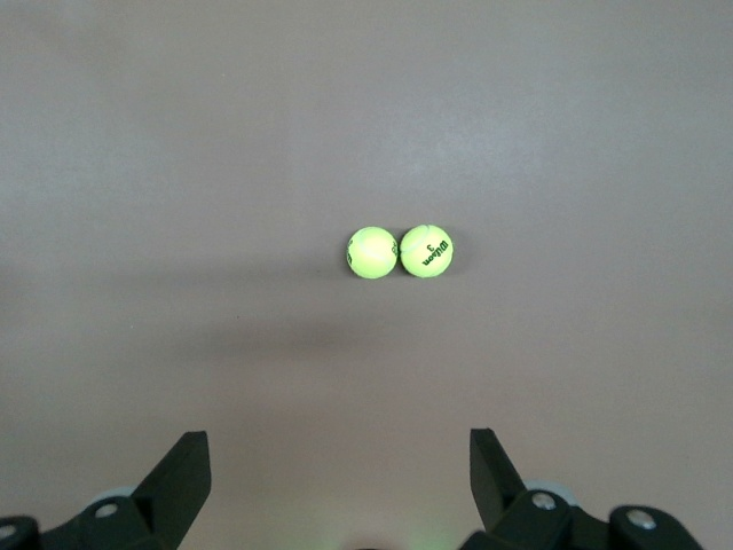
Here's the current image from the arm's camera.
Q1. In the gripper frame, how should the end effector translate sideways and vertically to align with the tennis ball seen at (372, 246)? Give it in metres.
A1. right by 0.019, up by 0.051

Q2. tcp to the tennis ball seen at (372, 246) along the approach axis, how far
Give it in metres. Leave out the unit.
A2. 0.403

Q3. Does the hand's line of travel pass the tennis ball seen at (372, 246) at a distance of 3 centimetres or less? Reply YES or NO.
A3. NO

